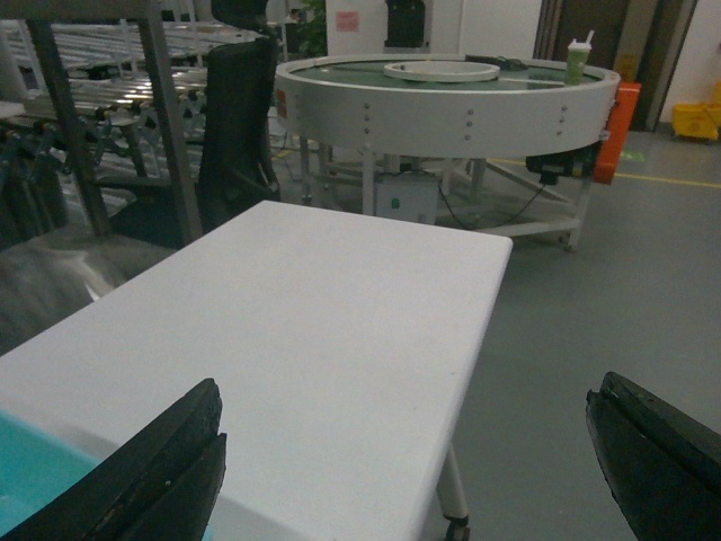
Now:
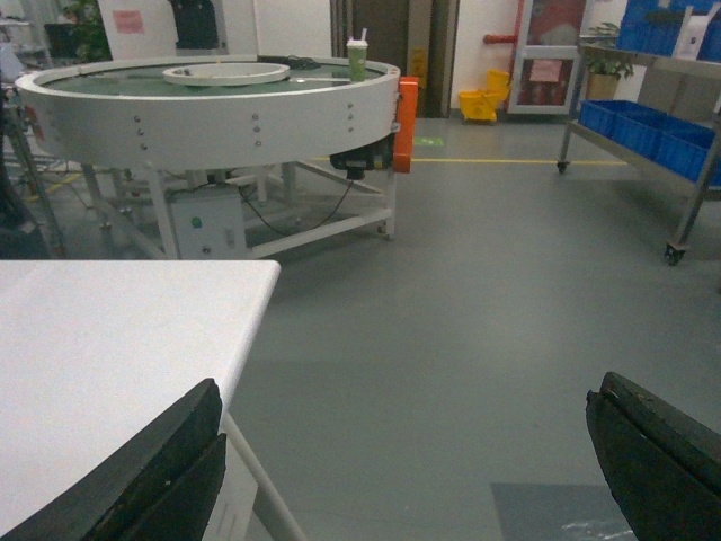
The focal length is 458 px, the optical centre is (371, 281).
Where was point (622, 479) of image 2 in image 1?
on the gripper
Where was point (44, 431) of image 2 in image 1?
[349, 328]
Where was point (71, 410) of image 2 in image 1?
[364, 319]
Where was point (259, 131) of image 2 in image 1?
[471, 126]
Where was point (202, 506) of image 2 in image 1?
on the gripper
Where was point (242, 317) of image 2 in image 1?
[488, 278]
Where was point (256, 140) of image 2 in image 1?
[466, 134]
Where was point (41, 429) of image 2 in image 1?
[346, 327]
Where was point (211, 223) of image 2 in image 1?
[407, 206]
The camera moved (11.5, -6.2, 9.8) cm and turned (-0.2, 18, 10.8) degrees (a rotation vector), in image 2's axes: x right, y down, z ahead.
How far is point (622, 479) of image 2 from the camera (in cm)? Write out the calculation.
In image 1: it moves with the camera, so can't triangulate
Depth ~ 9.3 cm
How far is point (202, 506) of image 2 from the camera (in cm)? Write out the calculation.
In image 1: it moves with the camera, so can't triangulate
Depth ~ 9.2 cm
